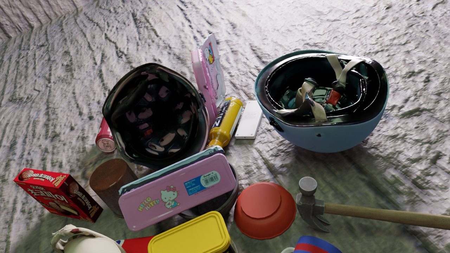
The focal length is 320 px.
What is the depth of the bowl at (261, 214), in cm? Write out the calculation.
Edge pixels: (234, 211), (296, 211)
Actual size ≈ 11.8 cm
Apparent size = 296 − 234 = 62 px
Depth = focal length × actual size / apparent size = 320 × 11.8 / 62 = 60.9 cm
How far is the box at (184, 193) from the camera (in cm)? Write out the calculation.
Edge pixels: (122, 212), (229, 165)
Actual size ≈ 22.6 cm
Apparent size = √((229 − 122)² + (212 − 165)²) = 117 px
Depth = focal length × actual size / apparent size = 320 × 22.6 / 117 = 61.8 cm
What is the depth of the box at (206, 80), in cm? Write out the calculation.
Edge pixels: (213, 34), (210, 126)
Actual size ≈ 23.7 cm
Apparent size = √((213 − 210)² + (126 − 34)²) = 92 px
Depth = focal length × actual size / apparent size = 320 × 23.7 / 92 = 82.4 cm
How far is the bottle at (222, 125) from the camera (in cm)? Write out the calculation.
Edge pixels: (235, 97), (215, 145)
Actual size ≈ 12.8 cm
Apparent size = √((235 − 215)² + (145 − 97)²) = 52 px
Depth = focal length × actual size / apparent size = 320 × 12.8 / 52 = 78.8 cm
